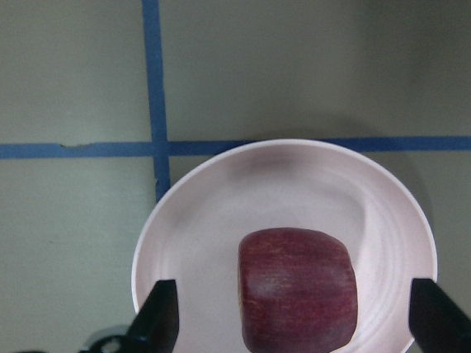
Question: Move the end effector until it points at the plate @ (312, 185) — how far in each direction, sideways and vertical? A rough figure will do.
Answer: 1 inch right; 1 inch up.

Question: What is the forward (approach-axis) distance from the jaw tips to the plate? A rough figure will do.
Answer: 4 inches.

Question: Is the apple less than 0.7 inches from the gripper's fingertips? Return a boolean.
Answer: False

